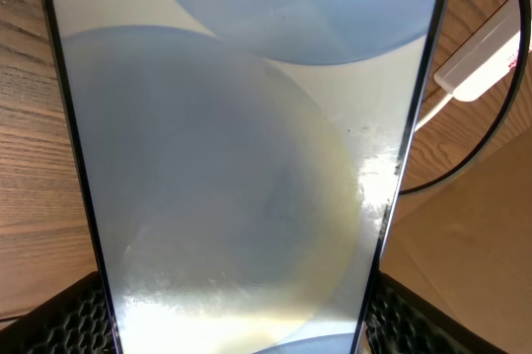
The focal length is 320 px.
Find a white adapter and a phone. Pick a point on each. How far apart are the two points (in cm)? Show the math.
White adapter: pixel (482, 60), depth ≈ 25.0 cm
Phone: pixel (241, 100), depth ≈ 6.8 cm
Offset across the image ≈ 21.1 cm
Depth offset = 25.0 - 6.8 = 18.2 cm
Total distance = sqrt(offset across the image^2 + depth offset^2) = sqrt(21.1^2 + 18.2^2) = 27.9 cm
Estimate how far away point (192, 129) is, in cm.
7.0
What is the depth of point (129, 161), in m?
0.072
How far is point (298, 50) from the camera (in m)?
0.064
